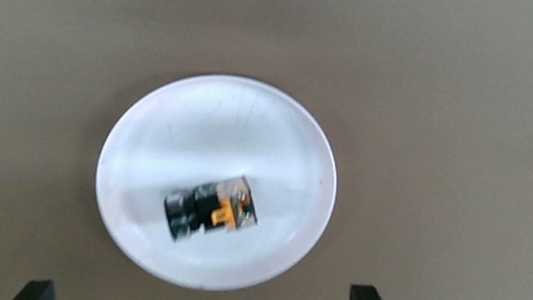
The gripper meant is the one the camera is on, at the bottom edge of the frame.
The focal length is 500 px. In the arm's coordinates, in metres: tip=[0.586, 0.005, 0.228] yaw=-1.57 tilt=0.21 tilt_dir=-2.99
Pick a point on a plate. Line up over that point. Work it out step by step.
Plate: at (203, 128)
Going straight down, the gripper lands at: (212, 99)
Error right in the picture ≈ -0.008 m
Error up in the picture ≈ -0.025 m
Picture right, in the arm's axes = (cos(yaw), sin(yaw)) = (cos(-1.57), sin(-1.57)) = (0.001, -1.000)
Picture up, in the arm's axes = (-sin(yaw), cos(yaw)) = (1.000, 0.001)
Move = error right · picture right + error up · picture up = -0.008 · (0.001, -1.000) + (-0.025) · (1.000, 0.001) = (-0.025, 0.008) m
New position = tip + move = (0.586, 0.005) + (-0.025, 0.008) = (0.561, 0.013) m
Length of the move = √((-0.025)² + 0.008²) = 0.026 m
Lined up already (within 0.02 m)? 0.026 ≥ 0.02, so no
